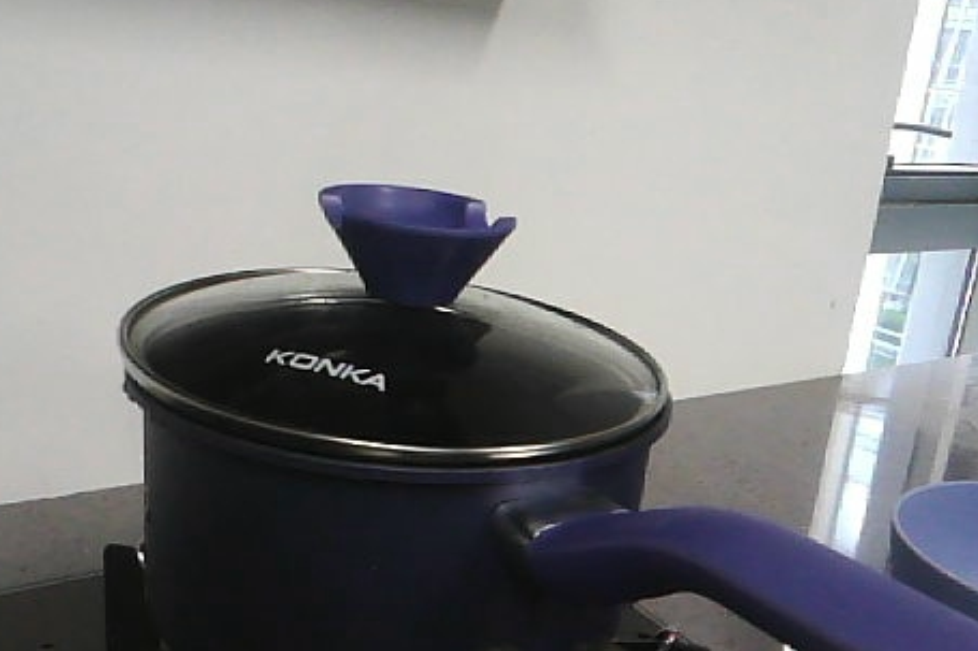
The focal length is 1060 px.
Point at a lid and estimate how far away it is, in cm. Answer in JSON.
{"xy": [282, 357], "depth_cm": 29.2}
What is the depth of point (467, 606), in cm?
27.6
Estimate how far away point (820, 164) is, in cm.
82.1
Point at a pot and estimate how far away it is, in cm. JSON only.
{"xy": [396, 465], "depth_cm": 25.7}
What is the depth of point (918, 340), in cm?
179.4
